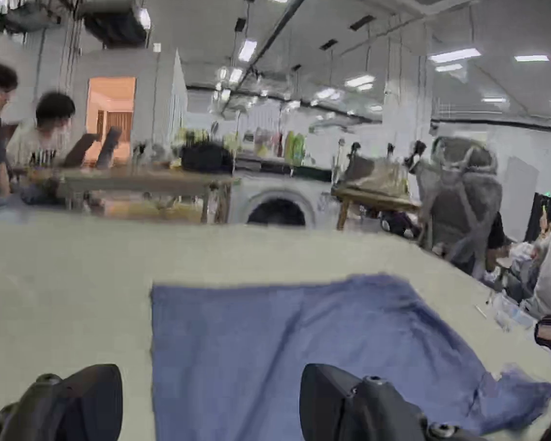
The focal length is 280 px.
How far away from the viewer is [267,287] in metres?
0.60

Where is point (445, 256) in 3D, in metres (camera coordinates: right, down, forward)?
(0.857, 0.154, 1.235)

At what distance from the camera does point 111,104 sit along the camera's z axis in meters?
5.08

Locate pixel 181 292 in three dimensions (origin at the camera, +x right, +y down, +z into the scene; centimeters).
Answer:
(-18.1, 14.2, 50.6)

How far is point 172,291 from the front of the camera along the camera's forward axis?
0.50 meters

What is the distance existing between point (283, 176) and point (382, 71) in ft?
23.42

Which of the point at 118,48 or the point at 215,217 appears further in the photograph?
the point at 118,48

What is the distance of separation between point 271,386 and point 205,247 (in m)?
0.55

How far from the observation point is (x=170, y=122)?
19.247 feet

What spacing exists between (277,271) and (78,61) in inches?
264.97

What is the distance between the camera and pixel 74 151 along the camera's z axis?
97.0 cm

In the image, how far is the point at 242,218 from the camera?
59.63 inches

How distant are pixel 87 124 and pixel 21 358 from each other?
21.327 feet

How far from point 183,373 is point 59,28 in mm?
6894

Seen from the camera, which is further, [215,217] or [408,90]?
[408,90]

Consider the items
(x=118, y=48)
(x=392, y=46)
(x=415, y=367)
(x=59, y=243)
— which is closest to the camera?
(x=415, y=367)

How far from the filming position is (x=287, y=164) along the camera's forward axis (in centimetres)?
150.5

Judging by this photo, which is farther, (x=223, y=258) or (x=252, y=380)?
(x=223, y=258)

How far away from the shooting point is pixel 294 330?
0.46 meters

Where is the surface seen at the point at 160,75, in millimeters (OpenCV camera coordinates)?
(-2349, -3311, 5260)

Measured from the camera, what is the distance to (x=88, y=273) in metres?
0.50

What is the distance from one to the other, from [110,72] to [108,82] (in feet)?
0.77

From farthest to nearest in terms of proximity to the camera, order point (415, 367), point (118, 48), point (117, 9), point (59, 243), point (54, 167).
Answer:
point (118, 48) → point (117, 9) → point (54, 167) → point (59, 243) → point (415, 367)
